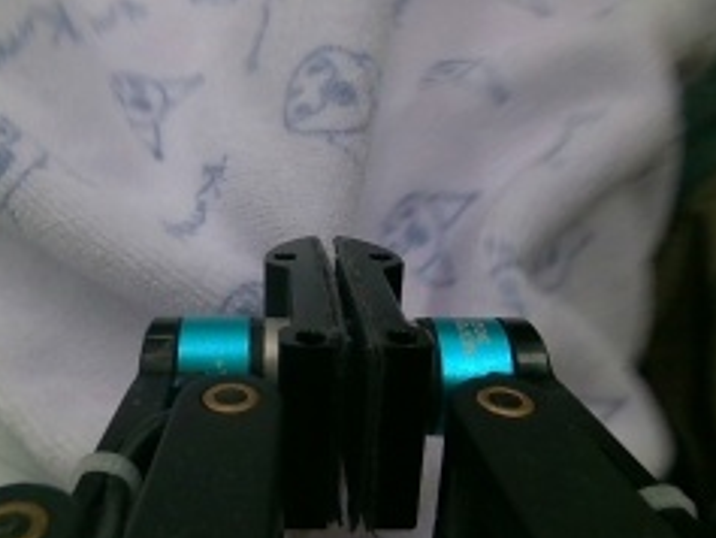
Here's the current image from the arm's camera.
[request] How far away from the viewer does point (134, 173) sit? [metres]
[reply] 0.155 metres
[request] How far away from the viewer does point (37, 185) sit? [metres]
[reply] 0.131 metres
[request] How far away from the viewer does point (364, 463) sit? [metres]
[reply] 0.084 metres
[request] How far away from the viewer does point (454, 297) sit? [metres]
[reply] 0.158 metres
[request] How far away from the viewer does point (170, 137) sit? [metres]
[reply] 0.162 metres
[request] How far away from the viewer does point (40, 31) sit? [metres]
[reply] 0.160 metres
